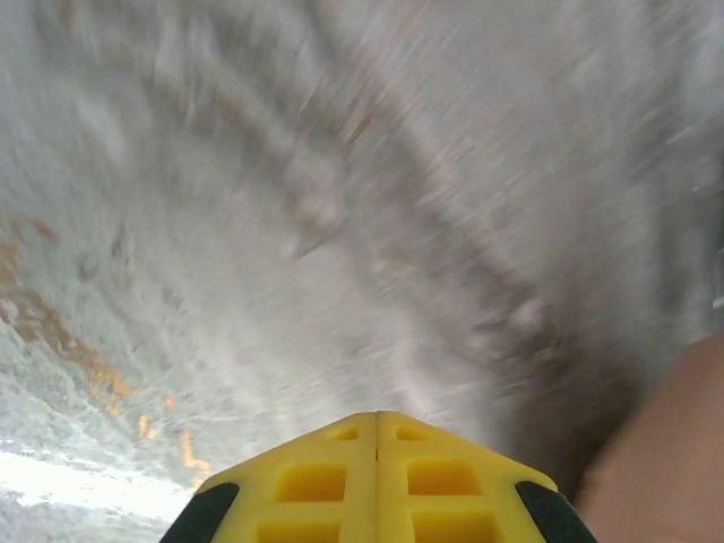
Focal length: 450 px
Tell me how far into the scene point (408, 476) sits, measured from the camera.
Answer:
around 6.9cm
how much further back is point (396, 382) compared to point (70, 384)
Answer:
around 6.5cm
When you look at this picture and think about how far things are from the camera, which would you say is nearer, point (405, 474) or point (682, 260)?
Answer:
point (405, 474)
